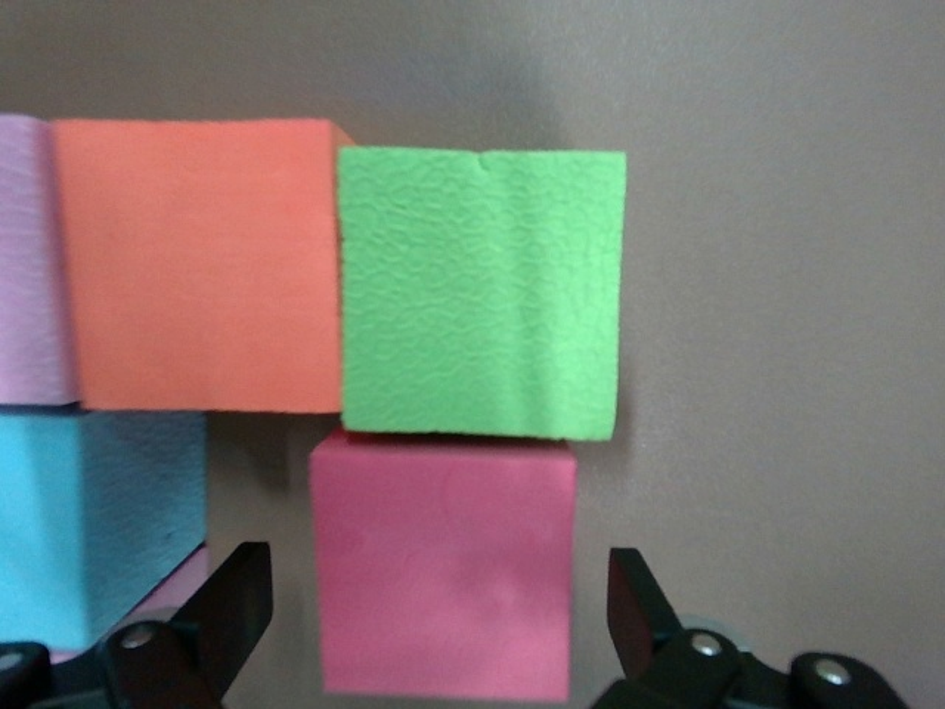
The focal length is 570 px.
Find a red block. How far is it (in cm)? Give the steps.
Position in the image: (443, 567)
Edge pixels: (316, 562), (571, 571)
Apparent size = sqrt((571 - 316)**2 + (571 - 562)**2) = 255 px
True size ~ 5.8 cm
Depth = focal length * true size / apparent size = 570 * 5.8 / 255 = 13.0 cm
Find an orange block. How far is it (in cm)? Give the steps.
Position in the image: (200, 268)
Edge pixels: (203, 123), (203, 409)
Apparent size = 409 - 123 = 286 px
True size ~ 6.0 cm
Depth = focal length * true size / apparent size = 570 * 6.0 / 286 = 12.0 cm
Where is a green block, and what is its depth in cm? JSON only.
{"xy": [482, 290], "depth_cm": 11.9}
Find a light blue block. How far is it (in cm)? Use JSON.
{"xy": [96, 523], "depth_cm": 13.6}
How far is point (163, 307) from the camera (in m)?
0.12
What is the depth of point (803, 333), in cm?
17.6
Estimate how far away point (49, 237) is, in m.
0.12
